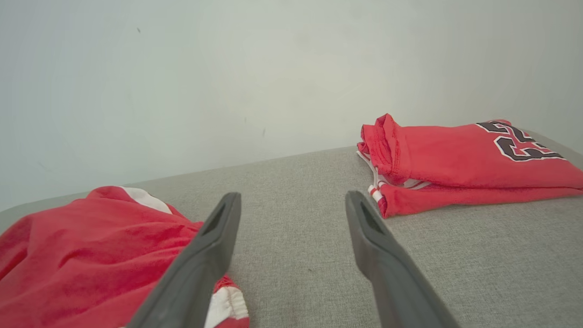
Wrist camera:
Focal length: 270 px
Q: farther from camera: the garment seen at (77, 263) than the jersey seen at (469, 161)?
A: no
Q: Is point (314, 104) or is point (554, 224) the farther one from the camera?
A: point (314, 104)
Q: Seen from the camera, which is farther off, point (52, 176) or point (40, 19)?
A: point (52, 176)
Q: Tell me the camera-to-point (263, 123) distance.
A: 570 mm
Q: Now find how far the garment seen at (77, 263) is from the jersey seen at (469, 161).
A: 323 mm
